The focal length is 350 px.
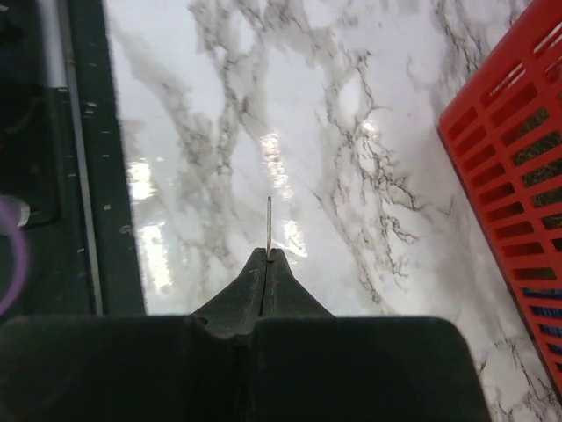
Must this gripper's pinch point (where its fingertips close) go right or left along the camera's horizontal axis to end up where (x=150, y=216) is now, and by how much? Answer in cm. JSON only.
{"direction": "left", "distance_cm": 9.6}

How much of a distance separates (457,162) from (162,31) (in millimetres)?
272

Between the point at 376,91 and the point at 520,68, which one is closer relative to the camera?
the point at 520,68

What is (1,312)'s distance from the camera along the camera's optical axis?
240 millimetres

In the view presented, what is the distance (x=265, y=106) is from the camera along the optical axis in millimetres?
290

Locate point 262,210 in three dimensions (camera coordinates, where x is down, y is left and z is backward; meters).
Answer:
(-0.002, 0.017, -0.273)

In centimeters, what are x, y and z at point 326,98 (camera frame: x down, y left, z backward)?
(-9.8, -3.7, -29.7)

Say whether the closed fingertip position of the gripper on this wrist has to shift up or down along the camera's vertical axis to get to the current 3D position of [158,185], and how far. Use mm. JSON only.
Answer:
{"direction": "up", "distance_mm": 41}

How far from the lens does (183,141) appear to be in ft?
0.91

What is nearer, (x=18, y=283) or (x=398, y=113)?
(x=18, y=283)

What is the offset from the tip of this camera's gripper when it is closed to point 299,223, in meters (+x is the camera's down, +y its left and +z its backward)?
(-0.011, -0.019, -0.125)

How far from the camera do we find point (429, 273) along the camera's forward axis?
0.28 metres

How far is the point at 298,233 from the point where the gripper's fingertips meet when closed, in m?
0.12

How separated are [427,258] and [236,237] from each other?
6.07 inches

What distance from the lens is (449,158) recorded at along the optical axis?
29.7 cm

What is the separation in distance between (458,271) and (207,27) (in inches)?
11.67

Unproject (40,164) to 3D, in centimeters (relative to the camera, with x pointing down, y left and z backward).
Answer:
(-3.6, 18.4, -25.9)

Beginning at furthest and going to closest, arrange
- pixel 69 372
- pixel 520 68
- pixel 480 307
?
pixel 480 307 > pixel 520 68 > pixel 69 372

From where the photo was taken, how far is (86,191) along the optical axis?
0.27 metres

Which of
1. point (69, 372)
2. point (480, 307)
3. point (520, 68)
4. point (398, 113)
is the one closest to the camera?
point (69, 372)

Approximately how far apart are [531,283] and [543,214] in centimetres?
6.2

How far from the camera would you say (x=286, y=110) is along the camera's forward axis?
0.29 m

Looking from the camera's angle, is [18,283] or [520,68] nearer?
[520,68]

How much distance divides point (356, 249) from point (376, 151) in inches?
3.35

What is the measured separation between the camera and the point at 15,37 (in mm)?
275

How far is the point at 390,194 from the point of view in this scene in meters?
0.29

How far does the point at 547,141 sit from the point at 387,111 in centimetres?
13.2
